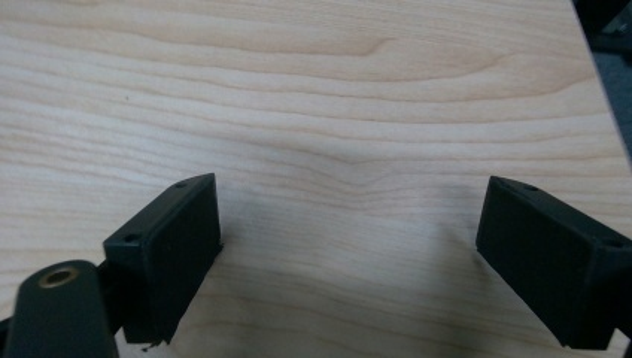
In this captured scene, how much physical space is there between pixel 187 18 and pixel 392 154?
111mm

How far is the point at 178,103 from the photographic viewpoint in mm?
125

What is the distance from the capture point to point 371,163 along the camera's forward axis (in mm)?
116

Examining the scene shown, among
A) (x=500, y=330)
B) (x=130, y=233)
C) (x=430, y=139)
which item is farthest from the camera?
(x=430, y=139)

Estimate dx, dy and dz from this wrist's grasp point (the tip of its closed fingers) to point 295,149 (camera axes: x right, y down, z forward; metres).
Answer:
(-0.016, -0.017, 0.005)

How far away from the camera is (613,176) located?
0.385 feet

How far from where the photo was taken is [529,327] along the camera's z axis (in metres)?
0.09

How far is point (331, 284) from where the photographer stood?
0.319 ft

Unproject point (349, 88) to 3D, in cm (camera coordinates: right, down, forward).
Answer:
(1.4, -3.6, 13.1)

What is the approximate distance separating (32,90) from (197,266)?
0.11 metres

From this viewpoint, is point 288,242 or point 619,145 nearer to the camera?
point 288,242

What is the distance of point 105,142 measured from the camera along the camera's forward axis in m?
0.12

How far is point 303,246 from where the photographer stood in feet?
0.33

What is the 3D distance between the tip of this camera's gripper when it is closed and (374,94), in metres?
0.05

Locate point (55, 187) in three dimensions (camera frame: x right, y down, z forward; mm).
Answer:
(-86, 3, 107)

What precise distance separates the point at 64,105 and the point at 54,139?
1.6 centimetres

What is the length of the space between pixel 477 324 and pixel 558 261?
37 mm

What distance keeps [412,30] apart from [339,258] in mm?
110

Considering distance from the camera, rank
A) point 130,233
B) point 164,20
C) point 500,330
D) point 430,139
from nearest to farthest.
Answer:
point 130,233 < point 500,330 < point 430,139 < point 164,20

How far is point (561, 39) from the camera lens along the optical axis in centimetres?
14.9

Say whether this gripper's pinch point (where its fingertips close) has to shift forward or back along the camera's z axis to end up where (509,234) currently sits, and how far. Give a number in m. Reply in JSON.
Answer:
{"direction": "back", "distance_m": 0.032}

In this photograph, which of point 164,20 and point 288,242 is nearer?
point 288,242

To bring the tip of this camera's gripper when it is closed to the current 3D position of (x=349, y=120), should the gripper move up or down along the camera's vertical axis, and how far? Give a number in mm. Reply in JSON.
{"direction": "up", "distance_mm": 29}

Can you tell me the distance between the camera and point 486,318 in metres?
0.10

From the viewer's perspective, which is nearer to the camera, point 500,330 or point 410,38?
point 500,330

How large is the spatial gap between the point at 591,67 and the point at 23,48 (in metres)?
0.24

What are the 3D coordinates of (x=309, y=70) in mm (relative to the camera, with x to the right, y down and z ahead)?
(-3, -45, 134)
